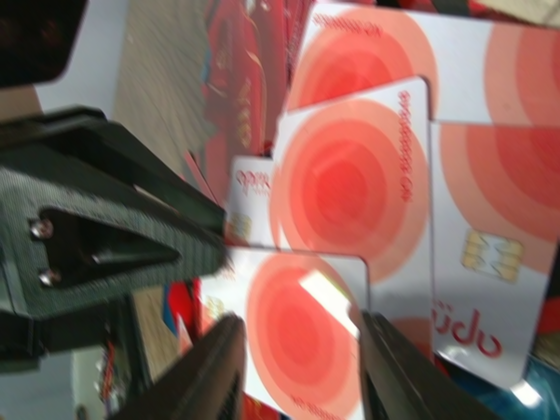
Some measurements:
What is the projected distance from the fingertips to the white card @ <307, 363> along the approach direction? 0.4 inches
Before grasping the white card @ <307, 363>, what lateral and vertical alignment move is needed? right by 0.1 inches, then down by 0.9 inches
